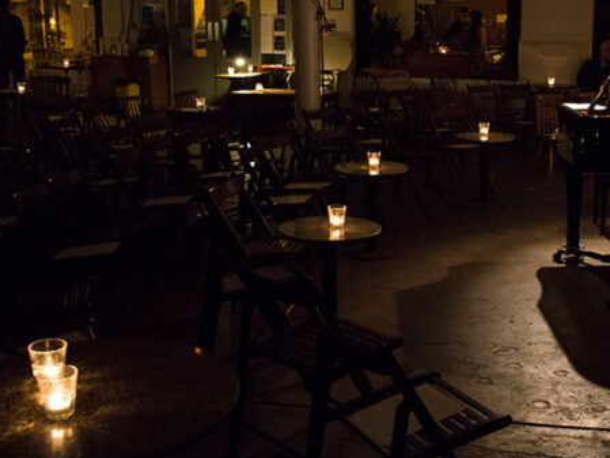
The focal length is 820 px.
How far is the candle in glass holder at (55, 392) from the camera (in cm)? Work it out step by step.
Edge pixels: (63, 365), (63, 420)
Actual span ≈ 12.3 cm
Apparent span = 420 - 365 = 55 px
Depth = focal length · actual span / apparent span = 820 · 12.3 / 55 = 183.4 cm
